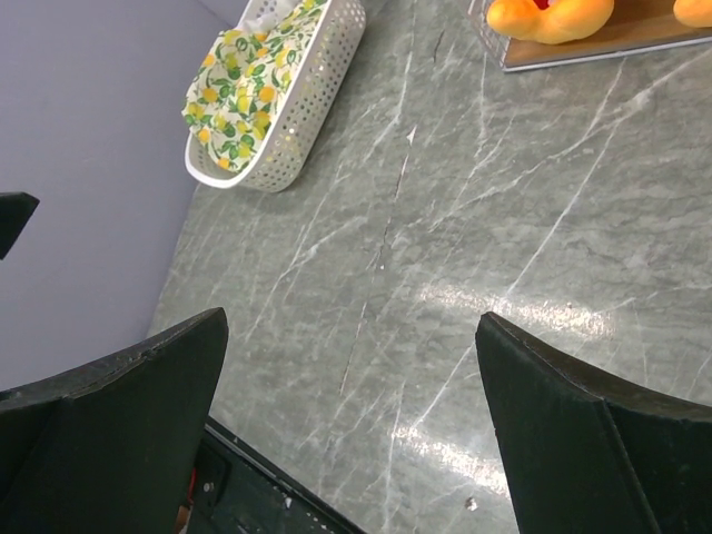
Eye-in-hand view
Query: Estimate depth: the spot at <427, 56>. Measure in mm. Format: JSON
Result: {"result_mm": 533}
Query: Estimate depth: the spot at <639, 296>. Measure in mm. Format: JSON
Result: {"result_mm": 322}
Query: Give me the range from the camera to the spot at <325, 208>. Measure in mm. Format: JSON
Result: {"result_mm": 579}
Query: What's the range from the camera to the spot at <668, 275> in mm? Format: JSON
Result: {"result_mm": 314}
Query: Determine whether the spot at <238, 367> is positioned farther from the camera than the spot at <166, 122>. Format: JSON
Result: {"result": false}
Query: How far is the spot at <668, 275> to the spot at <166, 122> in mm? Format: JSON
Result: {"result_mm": 835}
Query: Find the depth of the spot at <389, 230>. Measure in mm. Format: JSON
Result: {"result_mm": 496}
